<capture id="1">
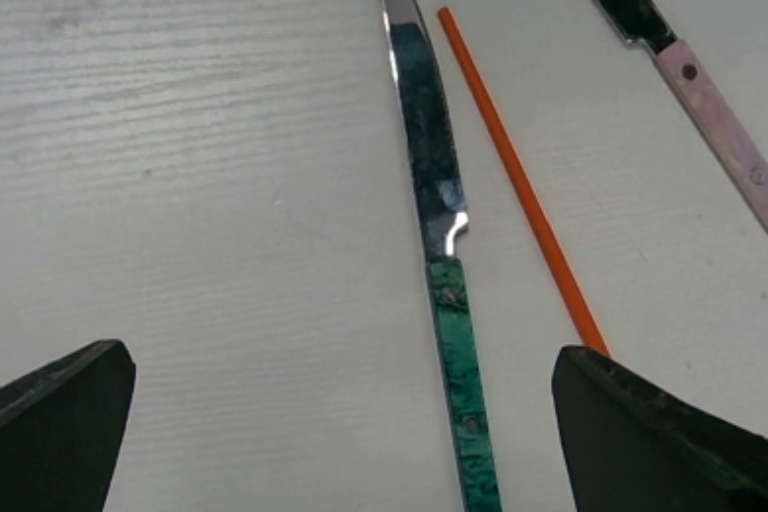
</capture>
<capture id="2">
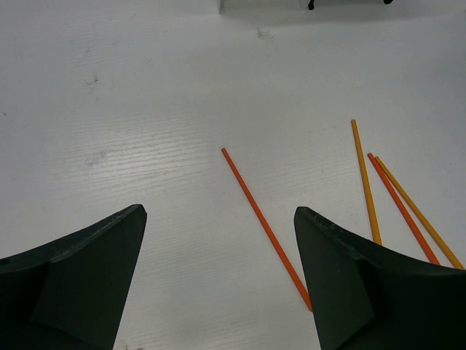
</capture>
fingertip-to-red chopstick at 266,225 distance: 15.1 centimeters
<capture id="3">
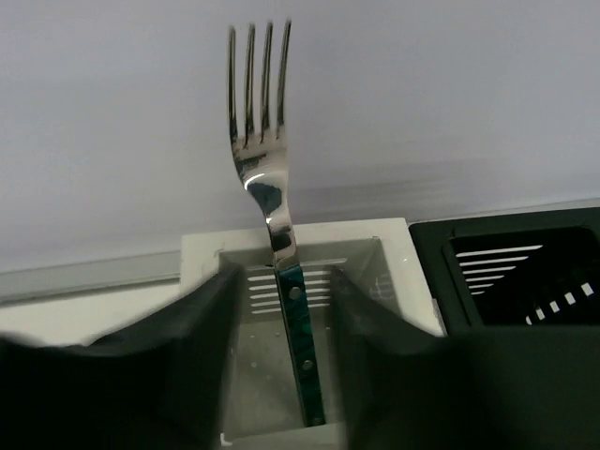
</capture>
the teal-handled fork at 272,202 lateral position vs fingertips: 0.3 centimeters left
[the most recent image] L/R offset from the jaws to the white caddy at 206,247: 3.3 centimeters left
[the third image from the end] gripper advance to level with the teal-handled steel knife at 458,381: 6.1 centimeters
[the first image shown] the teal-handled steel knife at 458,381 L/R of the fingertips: Right
